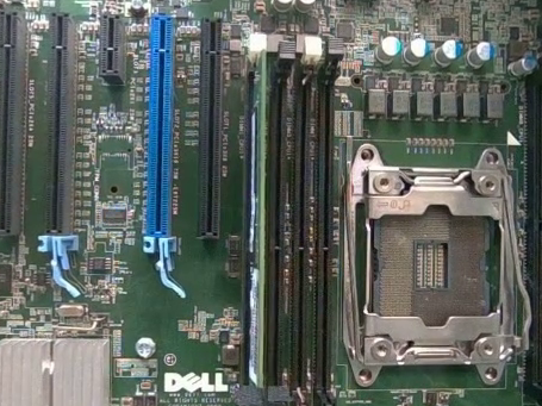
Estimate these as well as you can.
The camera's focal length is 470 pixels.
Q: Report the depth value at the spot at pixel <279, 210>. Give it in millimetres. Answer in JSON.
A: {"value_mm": 200}
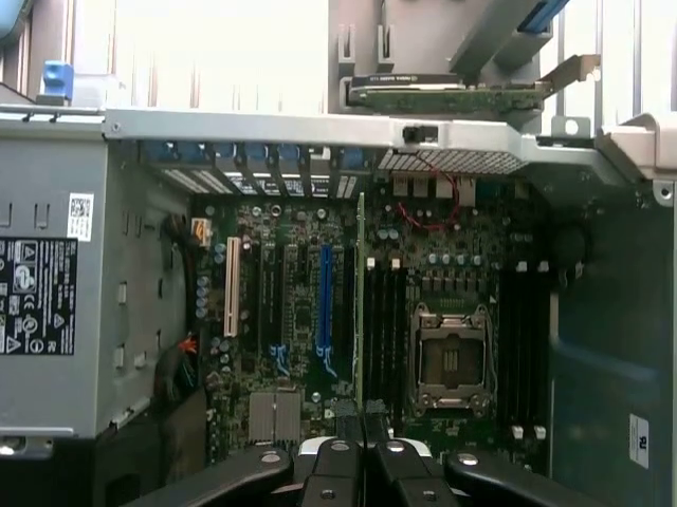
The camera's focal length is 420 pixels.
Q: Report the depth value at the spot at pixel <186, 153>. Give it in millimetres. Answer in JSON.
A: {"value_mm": 260}
